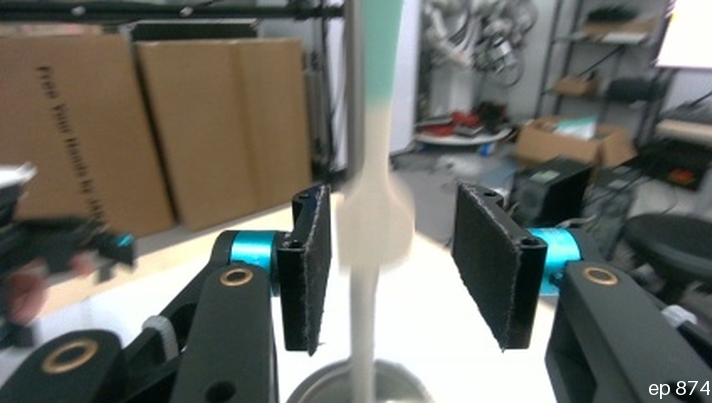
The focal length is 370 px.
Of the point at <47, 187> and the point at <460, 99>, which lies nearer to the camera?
point at <47, 187>
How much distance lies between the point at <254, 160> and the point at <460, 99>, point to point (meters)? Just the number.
1.87
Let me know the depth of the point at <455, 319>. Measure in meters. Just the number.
0.42
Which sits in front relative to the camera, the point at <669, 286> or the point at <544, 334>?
point at <544, 334>
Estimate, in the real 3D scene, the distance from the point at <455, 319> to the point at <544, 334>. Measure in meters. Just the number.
0.10
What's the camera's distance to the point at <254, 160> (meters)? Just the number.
1.93
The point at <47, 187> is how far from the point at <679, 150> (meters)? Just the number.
3.34
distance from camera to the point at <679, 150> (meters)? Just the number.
2.24
